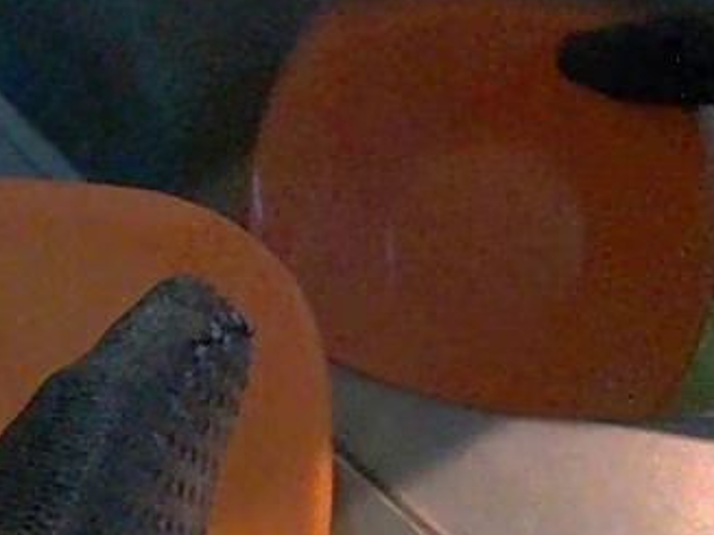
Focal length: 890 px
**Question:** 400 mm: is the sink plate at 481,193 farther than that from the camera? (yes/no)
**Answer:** no

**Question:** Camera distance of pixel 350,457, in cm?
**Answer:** 18.0 cm, roughly.

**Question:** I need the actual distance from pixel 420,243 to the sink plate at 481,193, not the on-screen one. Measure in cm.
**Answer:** Best guess: 2.9 cm.

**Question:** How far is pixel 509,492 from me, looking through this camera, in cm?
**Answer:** Depth: 17.5 cm.

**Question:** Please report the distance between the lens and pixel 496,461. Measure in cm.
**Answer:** 18.1 cm, roughly.

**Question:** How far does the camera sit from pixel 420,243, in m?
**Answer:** Looks like 0.296 m.

